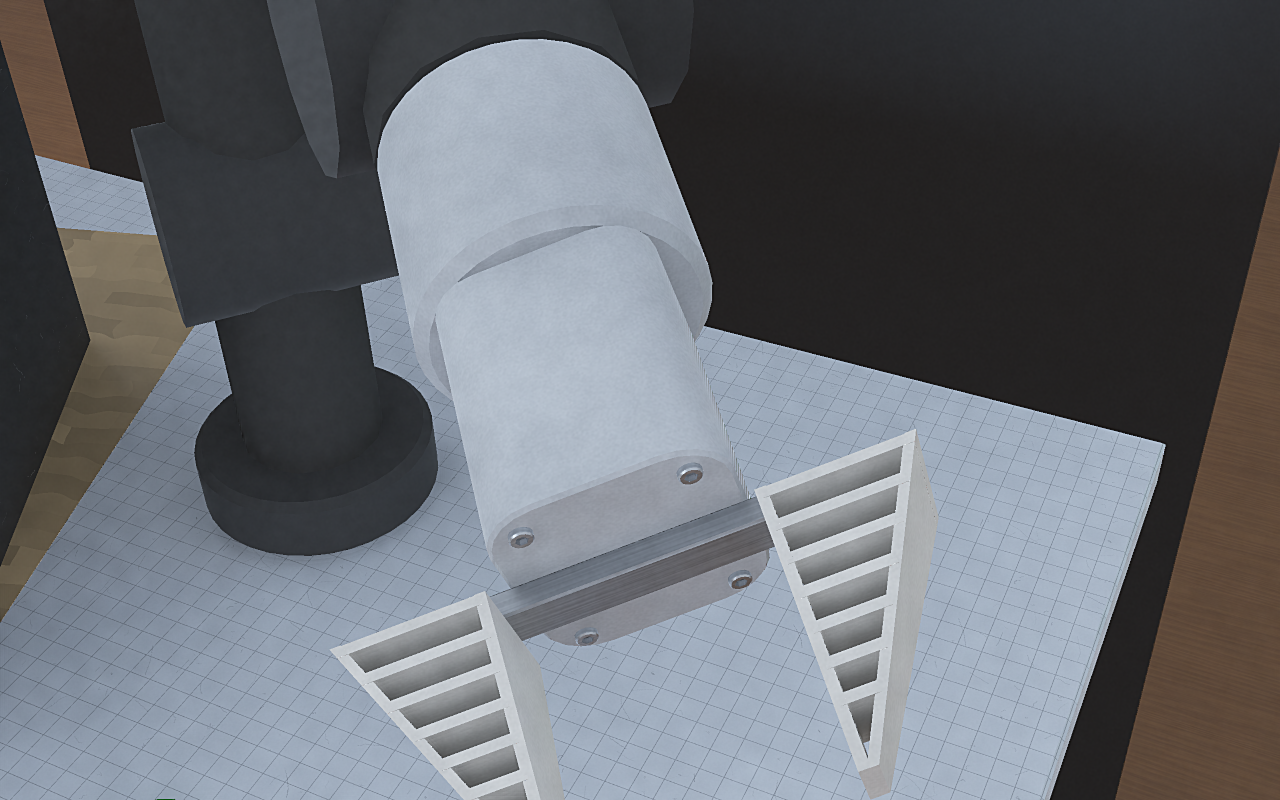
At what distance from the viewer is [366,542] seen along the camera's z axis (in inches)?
30.63

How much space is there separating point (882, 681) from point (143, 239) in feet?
2.676

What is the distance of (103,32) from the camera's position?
1332 mm

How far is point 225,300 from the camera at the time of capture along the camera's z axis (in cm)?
69.0

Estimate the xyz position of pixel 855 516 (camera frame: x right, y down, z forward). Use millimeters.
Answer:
(40, 22, 298)

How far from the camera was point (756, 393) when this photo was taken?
86.6cm

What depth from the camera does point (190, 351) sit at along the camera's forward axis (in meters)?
0.909

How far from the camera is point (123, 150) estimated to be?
1407mm

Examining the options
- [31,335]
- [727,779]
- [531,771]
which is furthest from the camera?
[31,335]

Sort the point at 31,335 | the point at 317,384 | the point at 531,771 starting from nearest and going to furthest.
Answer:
the point at 531,771
the point at 317,384
the point at 31,335

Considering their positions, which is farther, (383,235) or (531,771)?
(383,235)

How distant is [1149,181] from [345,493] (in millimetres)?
545

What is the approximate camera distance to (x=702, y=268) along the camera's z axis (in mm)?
355

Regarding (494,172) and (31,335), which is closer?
(494,172)

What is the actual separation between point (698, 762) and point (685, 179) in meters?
0.574

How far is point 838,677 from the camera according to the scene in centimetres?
28.6

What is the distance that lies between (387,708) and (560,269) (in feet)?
0.310

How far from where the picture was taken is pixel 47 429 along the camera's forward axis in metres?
0.847

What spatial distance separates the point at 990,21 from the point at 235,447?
1.714ft

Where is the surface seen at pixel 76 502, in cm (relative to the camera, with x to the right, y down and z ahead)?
(-28.4, 5.2, 81.2)

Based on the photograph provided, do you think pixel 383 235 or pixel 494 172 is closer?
pixel 494 172

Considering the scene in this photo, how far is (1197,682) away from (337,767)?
3.520 feet

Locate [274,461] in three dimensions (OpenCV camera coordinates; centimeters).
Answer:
(-17.5, 2.9, 77.1)
